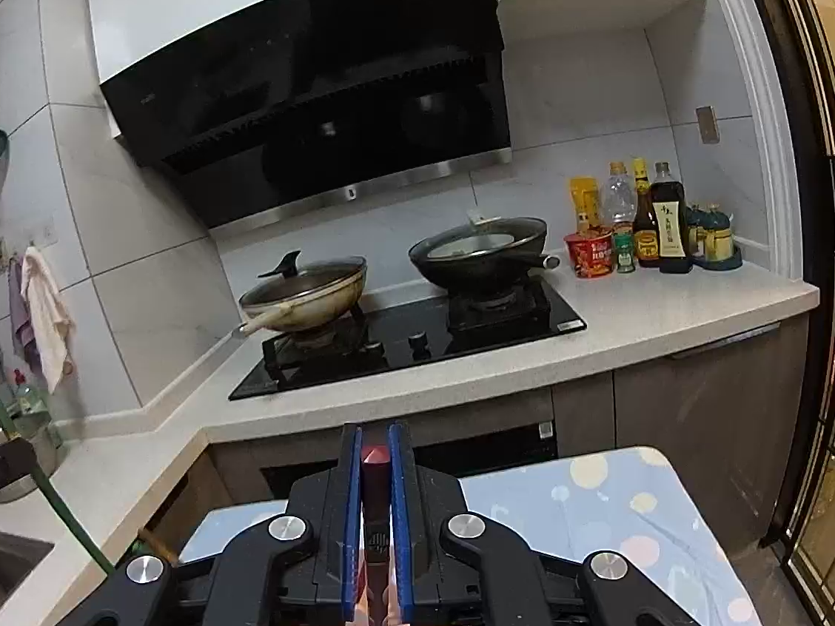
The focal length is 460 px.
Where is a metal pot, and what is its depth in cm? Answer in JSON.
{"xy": [297, 297], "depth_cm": 97.3}
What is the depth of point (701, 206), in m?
0.930
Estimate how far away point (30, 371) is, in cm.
87.2
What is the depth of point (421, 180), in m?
1.189
